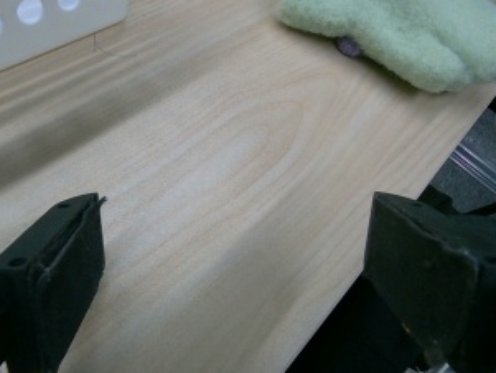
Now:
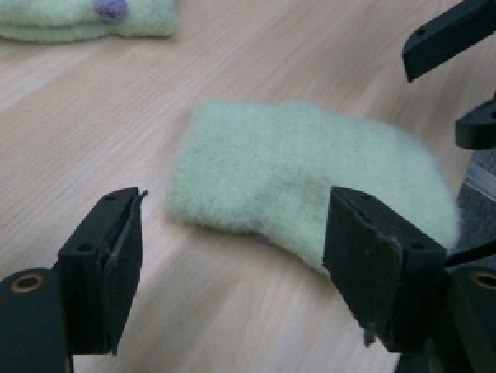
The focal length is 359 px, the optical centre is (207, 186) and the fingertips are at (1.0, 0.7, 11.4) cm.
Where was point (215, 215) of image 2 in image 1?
[319, 14]
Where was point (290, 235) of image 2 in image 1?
[378, 34]
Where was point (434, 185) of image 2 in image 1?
out of view
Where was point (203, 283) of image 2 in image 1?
[299, 69]
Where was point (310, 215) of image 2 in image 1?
[395, 26]
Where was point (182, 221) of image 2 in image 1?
[290, 21]
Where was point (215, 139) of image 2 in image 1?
out of view
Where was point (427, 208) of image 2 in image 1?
[494, 33]
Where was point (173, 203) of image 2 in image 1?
[287, 3]
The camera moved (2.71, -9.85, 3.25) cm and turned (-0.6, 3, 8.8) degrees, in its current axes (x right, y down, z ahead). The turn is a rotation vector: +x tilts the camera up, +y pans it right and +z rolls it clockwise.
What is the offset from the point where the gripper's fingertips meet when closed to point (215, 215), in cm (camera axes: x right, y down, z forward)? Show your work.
Same point in image 1: (319, 14)
Lens distortion: small
Corrected for the turn = (319, 14) rotated by (0.6, -3, -8.8) degrees = (272, -2)
Shift in y = -2 - 215 = -217 px
Pixels from centre = -2 - 186 = -188 px
Depth = (focal length * move down - pixels from centre * move ahead) / shift = (359 * (-9.85) - (-188) * 3.25) / (-217) = (-3536.15 - (-611)) / (-217) = -2925.15 / (-217) = 13.5 cm
Right of the camera = (x - centre x) * depth / focal length = (215 - 207) * 13.5 / 359 = 0.3 cm
Down from the camera = (y - centre y) * depth / focal length = (215 - 186) * 13.5 / 359 = 1.1 cm
From the fingertips = (right, down, depth) - fingertips = (0.3, 1.1, 13.5) - (1.0, 0.7, 11.4) = (-0.7, 0.4, 2.1) cm
Would closing now pinch that exact spot? no
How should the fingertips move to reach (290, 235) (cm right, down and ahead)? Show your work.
Same point in image 1: (378, 34)
Lens distortion: small
Corrected for the turn = (378, 34) rotated by (0.6, -3, -8.8) degrees = (331, 10)
Shift in y = 10 - 235 = -225 px
Pixels from centre = 10 - 186 = -176 px
Depth = (focal length * move down - pixels from centre * move ahead) / shift = (359 * (-9.85) - (-176) * 3.25) / (-225) = (-3536.15 - (-572)) / (-225) = -2964.15 / (-225) = 13.2 cm
Right of the camera = (x - centre x) * depth / focal length = (290 - 207) * 13.2 / 359 = 3.1 cm
Down from the camera = (y - centre y) * depth / focal length = (235 - 186) * 13.2 / 359 = 1.8 cm
From the fingertips = (right, down, depth) - fingertips = (3.1, 1.8, 13.2) - (1.0, 0.7, 11.4) = (2.1, 1.1, 1.8) cm
Would closing now pinch that exact spot? maybe
